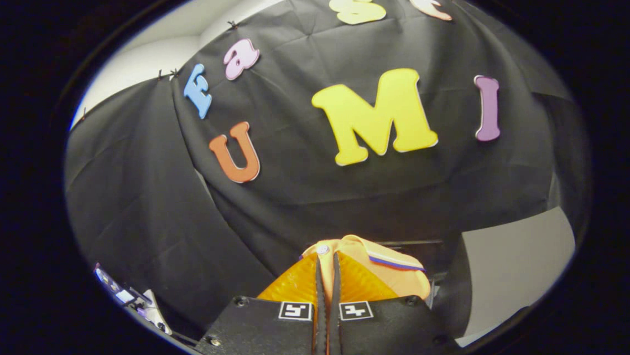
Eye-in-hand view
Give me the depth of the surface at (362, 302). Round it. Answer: about 6 cm
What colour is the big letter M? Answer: Yellow
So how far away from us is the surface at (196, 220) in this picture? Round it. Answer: about 75 cm
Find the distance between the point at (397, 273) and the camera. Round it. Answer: about 10 cm
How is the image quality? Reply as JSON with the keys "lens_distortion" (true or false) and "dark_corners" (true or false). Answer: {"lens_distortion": true, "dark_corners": true}
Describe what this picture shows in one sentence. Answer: A fisheye view over a gripper with yellow-orange fingers shows a black cloth backdrop with colourful letters on it, and an orange object behind the fingers.
